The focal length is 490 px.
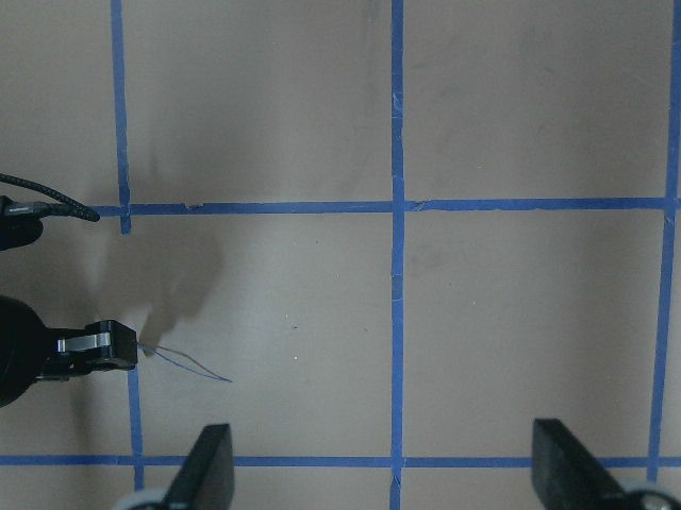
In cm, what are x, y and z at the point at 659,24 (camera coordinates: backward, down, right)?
(-41.4, -19.5, 26.7)

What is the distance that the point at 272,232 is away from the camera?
0.443 metres

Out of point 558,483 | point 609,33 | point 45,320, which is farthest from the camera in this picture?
point 45,320

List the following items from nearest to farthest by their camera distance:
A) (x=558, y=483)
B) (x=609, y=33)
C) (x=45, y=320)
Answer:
1. (x=558, y=483)
2. (x=609, y=33)
3. (x=45, y=320)

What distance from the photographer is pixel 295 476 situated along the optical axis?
1.541 feet

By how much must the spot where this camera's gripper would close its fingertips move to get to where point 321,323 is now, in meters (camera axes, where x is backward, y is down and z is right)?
(-0.292, 0.005, -0.031)

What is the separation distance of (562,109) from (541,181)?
63mm

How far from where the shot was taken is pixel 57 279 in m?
0.454

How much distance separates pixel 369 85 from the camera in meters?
0.426

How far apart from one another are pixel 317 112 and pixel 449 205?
0.141 meters

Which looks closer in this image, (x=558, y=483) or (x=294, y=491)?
(x=558, y=483)

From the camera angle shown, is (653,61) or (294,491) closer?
(653,61)

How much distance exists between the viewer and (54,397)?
0.468m

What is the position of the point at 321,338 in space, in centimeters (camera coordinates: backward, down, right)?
(-45.4, 7.6, -1.9)

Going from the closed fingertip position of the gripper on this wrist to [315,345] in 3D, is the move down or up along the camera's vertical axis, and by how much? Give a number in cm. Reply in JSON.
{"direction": "down", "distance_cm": 2.6}

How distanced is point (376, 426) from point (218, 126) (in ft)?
1.010

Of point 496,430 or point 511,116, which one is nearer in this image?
point 511,116

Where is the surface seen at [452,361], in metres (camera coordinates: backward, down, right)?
(-0.453, 0.098, 0.101)

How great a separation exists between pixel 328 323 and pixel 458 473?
0.188m

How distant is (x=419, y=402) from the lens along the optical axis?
0.458 metres

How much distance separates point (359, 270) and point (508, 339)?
14.9 centimetres

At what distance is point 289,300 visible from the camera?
45.0 cm

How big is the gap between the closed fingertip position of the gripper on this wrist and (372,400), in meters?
0.309

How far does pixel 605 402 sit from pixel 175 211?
42.9 cm

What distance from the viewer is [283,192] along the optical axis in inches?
17.29

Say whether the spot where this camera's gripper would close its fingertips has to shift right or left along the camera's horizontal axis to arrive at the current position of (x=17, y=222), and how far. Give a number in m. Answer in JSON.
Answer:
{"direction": "left", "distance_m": 0.234}

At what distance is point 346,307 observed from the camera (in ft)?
1.475
